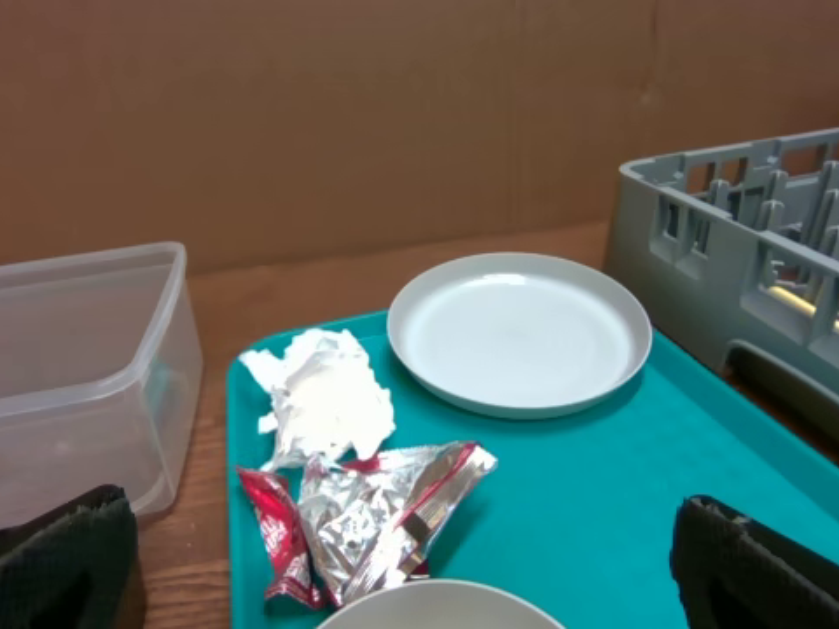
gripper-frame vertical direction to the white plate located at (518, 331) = down
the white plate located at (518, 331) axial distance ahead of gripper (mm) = 327
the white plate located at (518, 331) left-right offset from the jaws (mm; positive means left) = -87
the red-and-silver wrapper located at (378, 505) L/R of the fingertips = left
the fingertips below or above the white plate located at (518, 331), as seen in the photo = below
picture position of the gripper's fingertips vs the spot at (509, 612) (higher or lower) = higher
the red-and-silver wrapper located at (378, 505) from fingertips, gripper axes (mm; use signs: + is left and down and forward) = [13, 131, 136]
